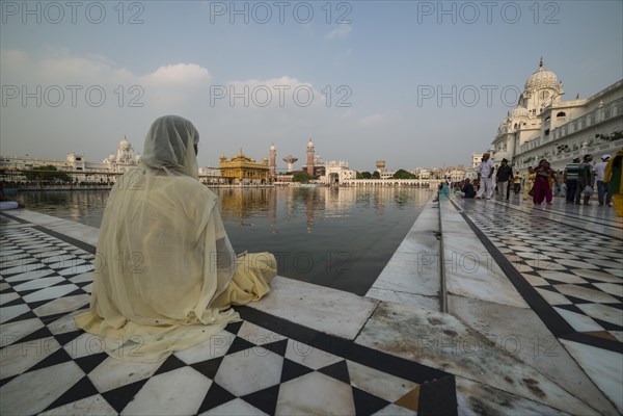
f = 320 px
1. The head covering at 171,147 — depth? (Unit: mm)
1168 millimeters.
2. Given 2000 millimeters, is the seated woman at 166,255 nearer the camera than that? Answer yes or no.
Yes.
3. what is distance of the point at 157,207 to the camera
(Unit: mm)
It's roughly 1116 millimeters from the lens.
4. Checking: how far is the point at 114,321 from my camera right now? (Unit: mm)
Estimated at 1124 millimeters.
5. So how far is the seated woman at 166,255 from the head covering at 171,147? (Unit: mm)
It's about 393 millimeters.
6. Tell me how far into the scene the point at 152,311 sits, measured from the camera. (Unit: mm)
The depth is 1132 millimeters.
